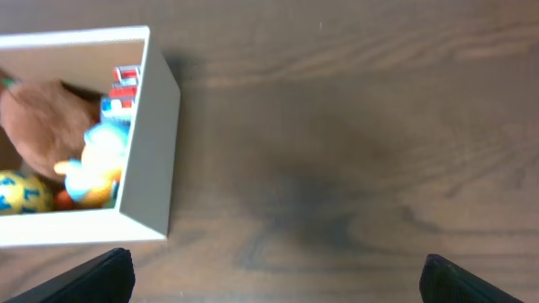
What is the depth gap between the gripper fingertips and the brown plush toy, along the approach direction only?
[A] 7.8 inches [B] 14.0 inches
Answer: [A] 7.8 inches
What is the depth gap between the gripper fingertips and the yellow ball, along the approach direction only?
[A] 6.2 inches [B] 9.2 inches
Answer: [A] 6.2 inches
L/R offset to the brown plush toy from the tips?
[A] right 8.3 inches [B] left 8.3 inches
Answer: [B] left 8.3 inches
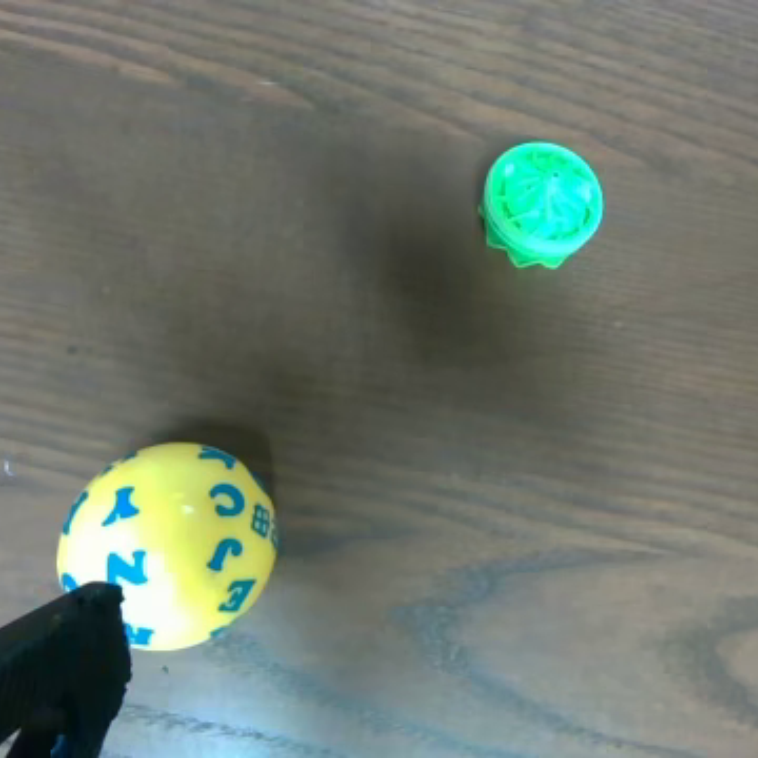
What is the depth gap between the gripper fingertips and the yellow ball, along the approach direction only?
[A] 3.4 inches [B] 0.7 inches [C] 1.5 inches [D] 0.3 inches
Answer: [A] 3.4 inches
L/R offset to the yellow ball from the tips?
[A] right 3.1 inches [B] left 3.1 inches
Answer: [B] left 3.1 inches
